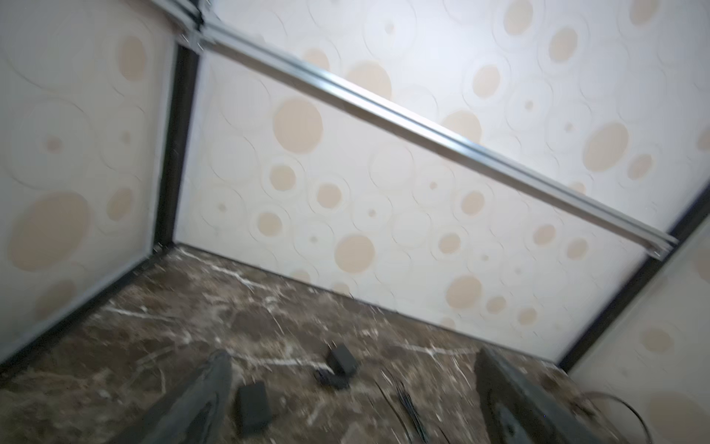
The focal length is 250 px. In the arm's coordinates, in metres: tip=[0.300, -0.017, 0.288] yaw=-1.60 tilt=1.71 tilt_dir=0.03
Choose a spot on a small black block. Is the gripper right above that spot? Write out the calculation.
Small black block: at (252, 402)
Where the gripper would land: below the image
Error right in the image ≈ -0.028 m
Error up in the image ≈ 0.164 m
Image right, in the arm's axes = (cos(yaw), sin(yaw)) = (cos(-1.60), sin(-1.60)) = (-0.029, -1.000)
Image up, in the arm's axes = (-sin(yaw), cos(yaw)) = (1.000, -0.029)
Move = error right · image right + error up · image up = -0.028 · (-0.029, -1.000) + 0.164 · (1.000, -0.029) = (0.165, 0.023) m
Goal = tip + move = (0.300, -0.017) + (0.165, 0.023) = (0.465, 0.006) m
Length of the move = √(0.165² + 0.023²) = 0.167 m
Lined up (within 0.02 m)? 0.167 ≥ 0.02, so no
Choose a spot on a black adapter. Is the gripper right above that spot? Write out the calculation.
Black adapter: at (342, 359)
Where the gripper would land: below the image
Error right in the image ≈ 0.092 m
Error up in the image ≈ 0.266 m
Image right, in the arm's axes = (cos(yaw), sin(yaw)) = (cos(-1.60), sin(-1.60)) = (-0.029, -1.000)
Image up, in the arm's axes = (-sin(yaw), cos(yaw)) = (1.000, -0.029)
Move = error right · image right + error up · image up = 0.092 · (-0.029, -1.000) + 0.266 · (1.000, -0.029) = (0.263, -0.100) m
Goal = tip + move = (0.300, -0.017) + (0.263, -0.100) = (0.563, -0.117) m
Length of the move = √(0.263² + (-0.100)²) = 0.281 m
Lined up (within 0.02 m)? 0.281 ≥ 0.02, so no
